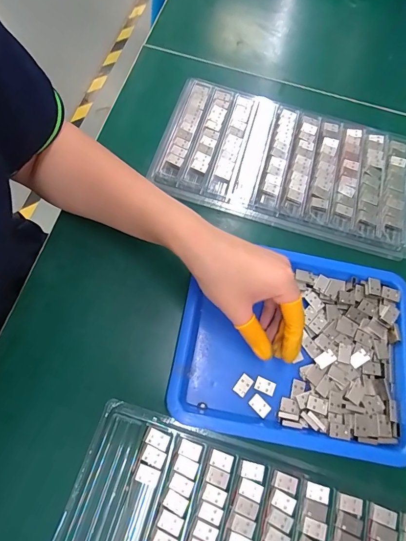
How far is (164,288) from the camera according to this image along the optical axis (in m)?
0.388

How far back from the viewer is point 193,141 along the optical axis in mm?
409

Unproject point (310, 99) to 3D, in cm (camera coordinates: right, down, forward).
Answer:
(15.1, -24.2, 48.4)

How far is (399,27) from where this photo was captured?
1.812ft

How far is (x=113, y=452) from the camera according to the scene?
1.012 feet

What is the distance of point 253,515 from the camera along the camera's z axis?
0.979ft

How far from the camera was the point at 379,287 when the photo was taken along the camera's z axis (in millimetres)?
354

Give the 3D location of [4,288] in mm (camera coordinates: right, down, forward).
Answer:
(-173, 14, 315)

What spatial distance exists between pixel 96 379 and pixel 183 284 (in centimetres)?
13.0

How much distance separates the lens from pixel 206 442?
0.314 metres

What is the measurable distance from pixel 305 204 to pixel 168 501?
311 millimetres

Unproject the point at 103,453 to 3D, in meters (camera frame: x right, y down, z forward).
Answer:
(-0.083, 0.151, 0.309)

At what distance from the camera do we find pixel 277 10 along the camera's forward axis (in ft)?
1.825

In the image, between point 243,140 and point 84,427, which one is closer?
point 84,427

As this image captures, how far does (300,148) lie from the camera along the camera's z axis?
0.418m

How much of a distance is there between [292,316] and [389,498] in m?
0.175

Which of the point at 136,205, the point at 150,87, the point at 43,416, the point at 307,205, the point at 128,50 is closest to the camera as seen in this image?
the point at 136,205

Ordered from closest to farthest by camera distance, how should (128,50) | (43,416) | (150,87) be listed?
(43,416) → (150,87) → (128,50)

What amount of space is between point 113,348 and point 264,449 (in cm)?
17.4

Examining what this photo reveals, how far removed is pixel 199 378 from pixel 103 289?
13.7 cm

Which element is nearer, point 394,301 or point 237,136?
point 394,301

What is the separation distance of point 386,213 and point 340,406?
21.4cm

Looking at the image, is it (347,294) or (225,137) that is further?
(225,137)
